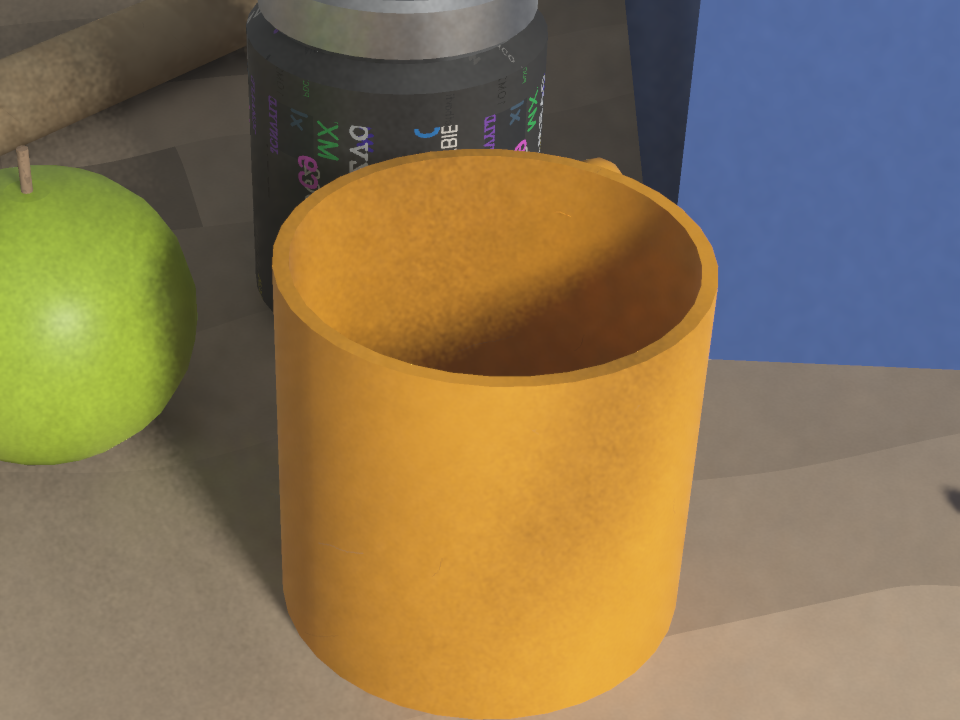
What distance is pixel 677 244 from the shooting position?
359 mm

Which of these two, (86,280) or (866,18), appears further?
(866,18)

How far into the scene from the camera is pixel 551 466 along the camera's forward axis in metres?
0.322

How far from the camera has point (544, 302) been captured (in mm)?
394

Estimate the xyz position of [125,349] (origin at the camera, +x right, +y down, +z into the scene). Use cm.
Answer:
(-7.4, -0.2, 38.5)

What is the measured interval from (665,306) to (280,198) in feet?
0.360

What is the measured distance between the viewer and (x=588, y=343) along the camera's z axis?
1.294 feet

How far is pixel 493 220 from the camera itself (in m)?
0.385

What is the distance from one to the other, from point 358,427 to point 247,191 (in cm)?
20.7

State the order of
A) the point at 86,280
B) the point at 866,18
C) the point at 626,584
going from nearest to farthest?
the point at 626,584
the point at 86,280
the point at 866,18

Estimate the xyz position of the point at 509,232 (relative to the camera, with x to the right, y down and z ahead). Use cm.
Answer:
(0.6, -2.7, 38.6)

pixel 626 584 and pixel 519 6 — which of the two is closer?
pixel 626 584

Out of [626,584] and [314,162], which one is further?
[314,162]

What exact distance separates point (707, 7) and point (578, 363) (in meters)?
0.083

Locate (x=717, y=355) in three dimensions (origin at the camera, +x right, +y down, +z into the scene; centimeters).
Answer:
(5.9, -0.1, 45.8)

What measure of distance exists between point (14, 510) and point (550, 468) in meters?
0.140

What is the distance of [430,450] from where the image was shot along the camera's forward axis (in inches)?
12.61

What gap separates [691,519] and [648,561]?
2.30 inches

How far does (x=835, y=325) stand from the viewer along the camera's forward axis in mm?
452

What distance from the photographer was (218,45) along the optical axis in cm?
57.0

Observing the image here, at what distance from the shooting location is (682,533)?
36.6 cm

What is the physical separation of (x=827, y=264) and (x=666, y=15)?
8.5cm

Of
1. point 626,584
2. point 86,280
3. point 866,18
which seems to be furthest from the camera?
point 866,18
